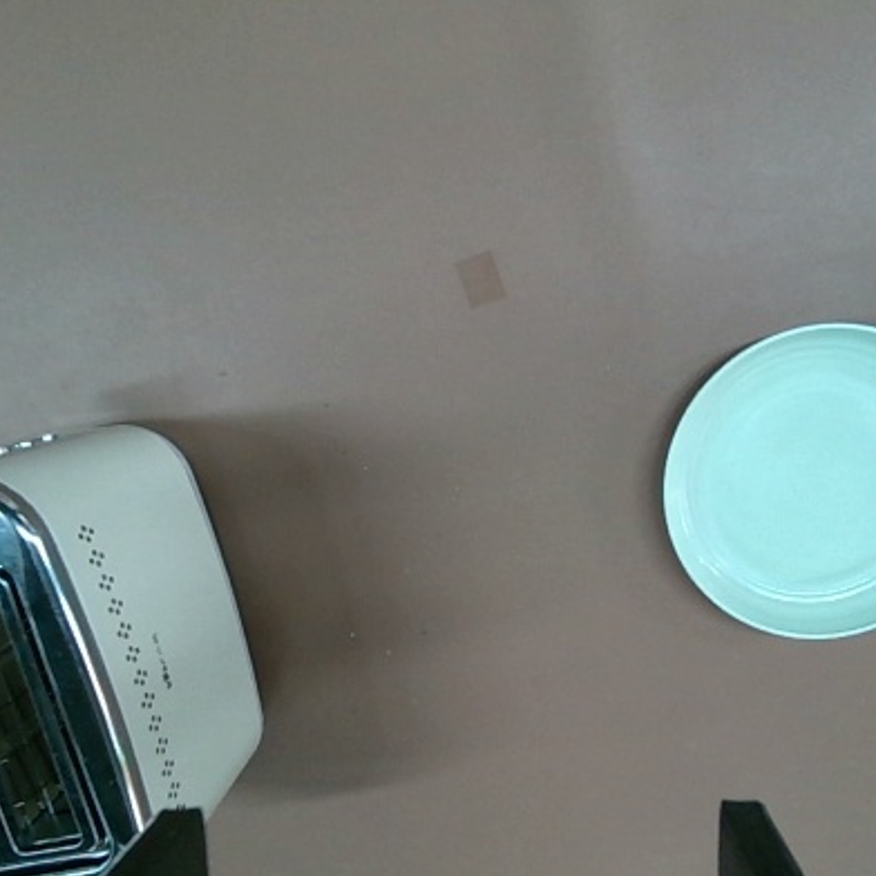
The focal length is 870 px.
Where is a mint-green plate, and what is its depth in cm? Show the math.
Location: (825, 465)
Opposite edges: (826, 325), (826, 638)
Apparent size = 638 - 325 = 313 px
True size: about 20.0 cm
Depth = focal length * true size / apparent size = 870 * 20.0 / 313 = 55.6 cm
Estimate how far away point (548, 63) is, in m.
0.509
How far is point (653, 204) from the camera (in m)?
0.523
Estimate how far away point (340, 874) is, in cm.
63.8
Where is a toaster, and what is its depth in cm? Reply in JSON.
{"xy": [52, 564], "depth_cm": 40.0}
